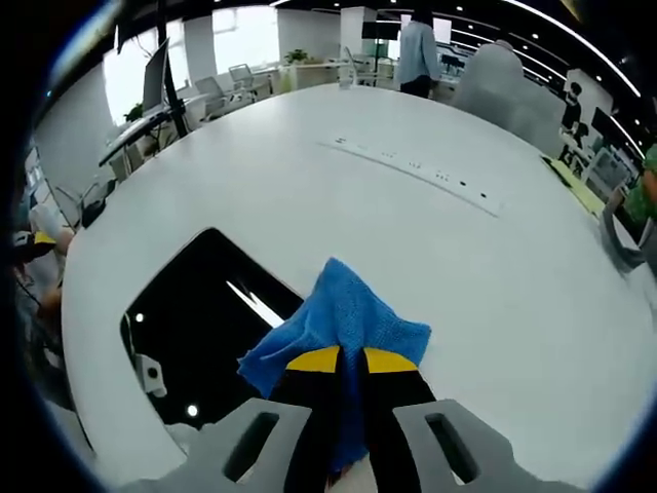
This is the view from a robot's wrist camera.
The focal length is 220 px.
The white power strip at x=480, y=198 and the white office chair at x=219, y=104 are 3020 mm apart.
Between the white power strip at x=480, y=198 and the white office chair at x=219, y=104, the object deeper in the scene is the white office chair.
